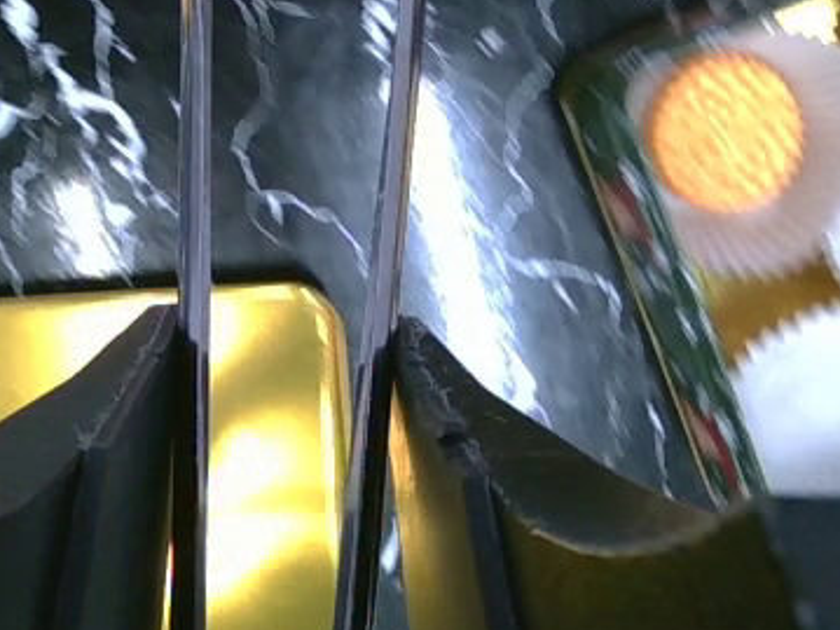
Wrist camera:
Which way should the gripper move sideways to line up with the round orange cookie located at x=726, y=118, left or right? right
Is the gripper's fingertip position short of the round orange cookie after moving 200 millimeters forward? no
